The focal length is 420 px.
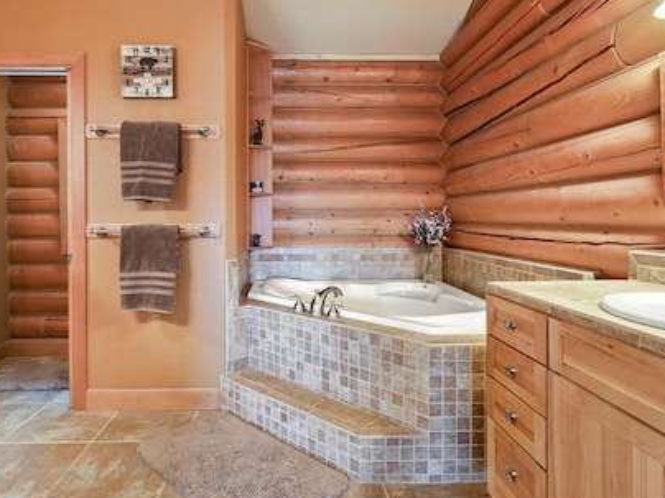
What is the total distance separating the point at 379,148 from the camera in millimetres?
3564

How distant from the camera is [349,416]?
2116 mm

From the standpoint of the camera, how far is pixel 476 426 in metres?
2.00

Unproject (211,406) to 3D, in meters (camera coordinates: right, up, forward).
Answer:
(-0.75, -0.95, 2.56)

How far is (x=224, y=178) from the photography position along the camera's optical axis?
2479 mm

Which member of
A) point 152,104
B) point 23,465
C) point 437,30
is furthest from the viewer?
point 437,30

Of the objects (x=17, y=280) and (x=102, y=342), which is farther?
(x=17, y=280)

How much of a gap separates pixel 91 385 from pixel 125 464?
2.31 ft

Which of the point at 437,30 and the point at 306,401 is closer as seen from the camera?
the point at 306,401

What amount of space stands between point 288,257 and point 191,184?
47.4 inches

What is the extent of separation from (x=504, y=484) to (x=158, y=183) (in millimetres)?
2139

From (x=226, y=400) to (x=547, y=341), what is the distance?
1.85 m

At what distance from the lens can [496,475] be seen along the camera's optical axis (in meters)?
1.64

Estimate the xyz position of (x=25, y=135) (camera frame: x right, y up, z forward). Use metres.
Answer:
(-2.62, 0.97, 3.24)

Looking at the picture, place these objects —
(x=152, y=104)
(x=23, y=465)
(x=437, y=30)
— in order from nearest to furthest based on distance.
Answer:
(x=23, y=465), (x=152, y=104), (x=437, y=30)

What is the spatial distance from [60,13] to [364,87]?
2279 millimetres

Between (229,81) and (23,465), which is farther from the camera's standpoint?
(229,81)

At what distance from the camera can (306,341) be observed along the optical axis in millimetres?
2369

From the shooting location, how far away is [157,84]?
2.35 m

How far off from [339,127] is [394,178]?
63 cm

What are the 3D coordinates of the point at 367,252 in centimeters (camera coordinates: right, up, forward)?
(27, -1, 357)

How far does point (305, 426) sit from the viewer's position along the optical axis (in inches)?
84.1

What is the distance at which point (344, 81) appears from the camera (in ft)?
11.4
